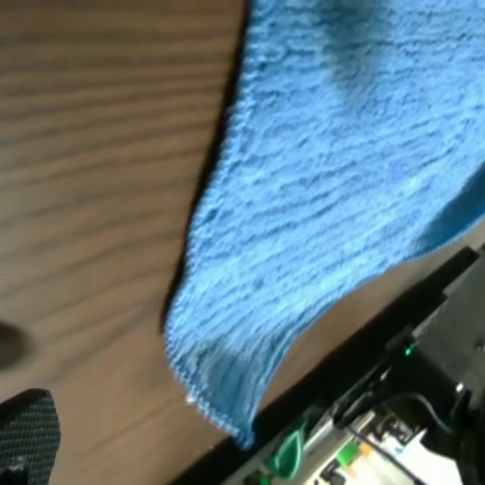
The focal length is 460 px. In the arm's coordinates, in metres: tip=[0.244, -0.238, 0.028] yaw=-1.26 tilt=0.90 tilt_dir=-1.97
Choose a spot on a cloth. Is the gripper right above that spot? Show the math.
Cloth: at (390, 138)
Spot straight below the gripper: (144, 291)
Gap right in the picture ≈ 0.094 m
Gap up in the picture ≈ -0.006 m (as if seen from straight overhead; perspective puts the point's pixel above the landing spot)
Picture right, in the arm's axes = (cos(yaw), sin(yaw)) = (cos(-1.26), sin(-1.26)) = (0.306, -0.952)
Picture up, in the arm's axes = (-sin(yaw), cos(yaw)) = (0.952, 0.306)
Move = gap right × picture right + gap up × picture up = 0.094 × (0.306, -0.952) + (-0.006) × (0.952, 0.306) = (0.023, -0.091) m
Target = tip + move = (0.244, -0.238) + (0.023, -0.091) = (0.267, -0.329) m
Length of the move = √(0.023² + (-0.091)²) = 0.094 m
Lined up (within 0.02 m)? 0.094 ≥ 0.02, so no
